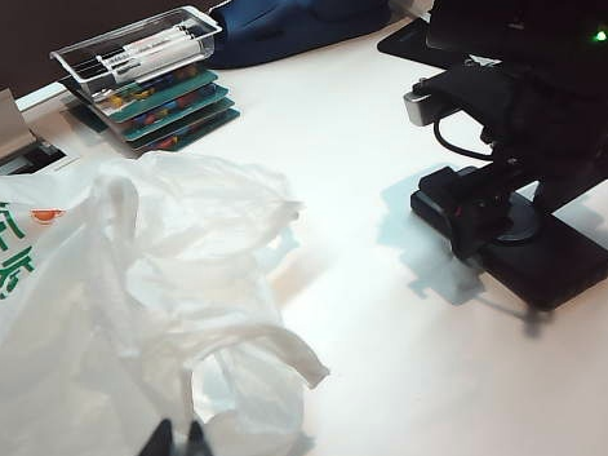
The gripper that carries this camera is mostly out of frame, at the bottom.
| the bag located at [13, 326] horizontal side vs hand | left |
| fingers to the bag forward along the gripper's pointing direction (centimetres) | 15 |
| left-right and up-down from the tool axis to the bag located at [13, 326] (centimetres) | 10 left / 10 down |
